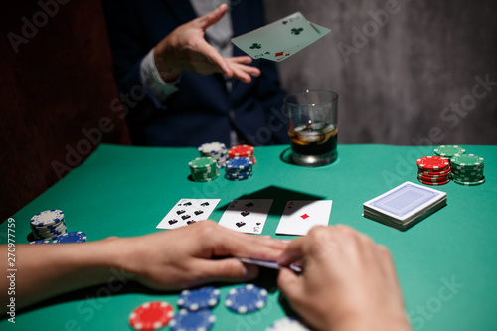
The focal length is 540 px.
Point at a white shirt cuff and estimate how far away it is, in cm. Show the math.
Location: (155, 80)
Opposite edges: (143, 58), (165, 99)
Size in pixels = sqrt((165 - 143)^2 + (99 - 58)^2) = 47 px
Actual size ≈ 7.7 cm
Distance from the camera = focal length * actual size / size in pixels = 540 * 7.7 / 47 = 88.5 cm
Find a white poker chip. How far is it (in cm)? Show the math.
Location: (287, 325)
Opposite edges: (265, 329), (309, 329)
Size in pixels = 309 - 265 = 44 px
Actual size ≈ 3.6 cm
Distance from the camera = focal length * actual size / size in pixels = 540 * 3.6 / 44 = 44.2 cm
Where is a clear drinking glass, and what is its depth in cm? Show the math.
Location: (313, 126)
Opposite edges: (311, 90), (314, 166)
Size in pixels = sqrt((314 - 311)^2 + (166 - 90)^2) = 76 px
Actual size ≈ 10.6 cm
Distance from the camera = focal length * actual size / size in pixels = 540 * 10.6 / 76 = 75.3 cm
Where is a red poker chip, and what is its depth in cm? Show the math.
Location: (151, 315)
Opposite edges: (129, 322), (173, 309)
Size in pixels = sqrt((173 - 129)^2 + (322 - 309)^2) = 46 px
Actual size ≈ 4.0 cm
Distance from the camera = focal length * actual size / size in pixels = 540 * 4.0 / 46 = 47.0 cm
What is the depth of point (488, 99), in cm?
122.9
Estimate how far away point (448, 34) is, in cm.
119.3
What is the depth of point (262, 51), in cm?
65.1
